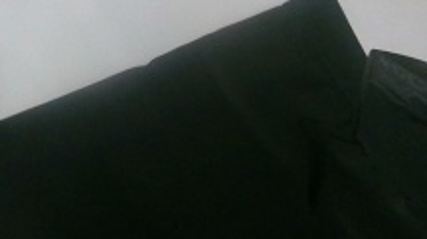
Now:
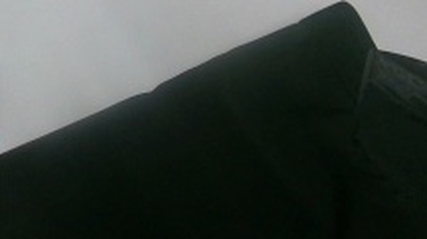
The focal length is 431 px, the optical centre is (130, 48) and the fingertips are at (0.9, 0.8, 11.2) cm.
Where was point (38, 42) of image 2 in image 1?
[41, 21]
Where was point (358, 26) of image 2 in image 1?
[337, 11]
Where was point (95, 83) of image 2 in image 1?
[94, 57]
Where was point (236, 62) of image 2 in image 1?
[223, 41]
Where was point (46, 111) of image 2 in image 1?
[48, 81]
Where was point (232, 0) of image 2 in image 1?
out of view
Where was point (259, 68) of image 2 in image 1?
[245, 45]
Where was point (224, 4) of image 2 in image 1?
out of view
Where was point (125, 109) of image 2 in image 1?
[121, 82]
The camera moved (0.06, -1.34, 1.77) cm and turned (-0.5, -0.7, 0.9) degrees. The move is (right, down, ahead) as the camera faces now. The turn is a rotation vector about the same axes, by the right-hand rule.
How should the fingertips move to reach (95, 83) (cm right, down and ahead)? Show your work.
In image 1: (94, 57)
Lens distortion: small
Without the rotation = (94, 57) rotated by (0.5, 0.7, -0.9) degrees = (99, 54)
Parallax in y = 54 - 83 = -29 px
Pixels from centre = 54 - 48 = 6 px
Depth = (focal length × move down - pixels from centre × move ahead) / parallax = (431 × (-1.34) - 6 × 1.77) / (-29) = (-577.54 - 10.62) / (-29) = -588.16 / (-29) = 20.3 cm
Right of the camera = (x - centre x) × depth / focal length = (95 - 130) × 20.3 / 431 = -1.6 cm
Down from the camera = (y - centre y) × depth / focal length = (83 - 48) × 20.3 / 431 = 1.6 cm
Offset = (right, down, depth) - fingertips = (-1.6, 1.6, 20.3) - (0.9, 0.8, 11.2) = (-2.5, 0.8, 9.1) cm
Is that point where the fingertips would close? no
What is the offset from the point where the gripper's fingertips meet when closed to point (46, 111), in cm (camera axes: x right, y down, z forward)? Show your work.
In image 1: (48, 81)
Lens distortion: small
Without the rotation = (48, 81) rotated by (0.5, 0.7, -0.9) degrees = (54, 78)
Parallax in y = 78 - 111 = -33 px
Pixels from centre = 78 - 48 = 30 px
Depth = (focal length × move down - pixels from centre × move ahead) / parallax = (431 × (-1.34) - 30 × 1.77) / (-33) = (-577.54 - 53.1) / (-33) = -630.64 / (-33) = 19.1 cm
Right of the camera = (x - centre x) × depth / focal length = (46 - 130) × 19.1 / 431 = -3.7 cm
Down from the camera = (y - centre y) × depth / focal length = (111 - 48) × 19.1 / 431 = 2.8 cm
Offset = (right, down, depth) - fingertips = (-3.7, 2.8, 19.1) - (0.9, 0.8, 11.2) = (-4.6, 2.0, 7.9) cm
Is that point where the fingertips would close? no
